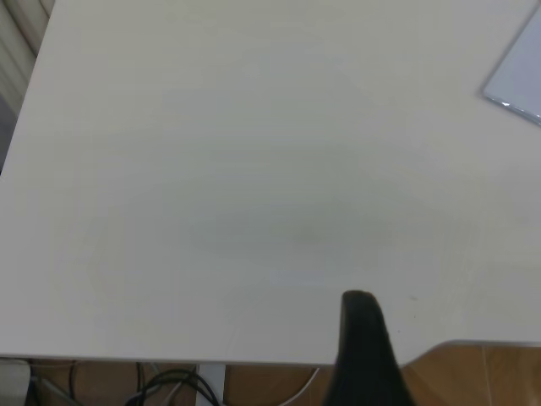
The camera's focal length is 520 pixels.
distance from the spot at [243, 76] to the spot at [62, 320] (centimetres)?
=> The distance is about 31.7 cm.
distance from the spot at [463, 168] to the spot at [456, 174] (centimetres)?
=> The distance is about 1.1 cm.
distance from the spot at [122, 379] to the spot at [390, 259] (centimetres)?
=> The distance is about 88.6 cm.
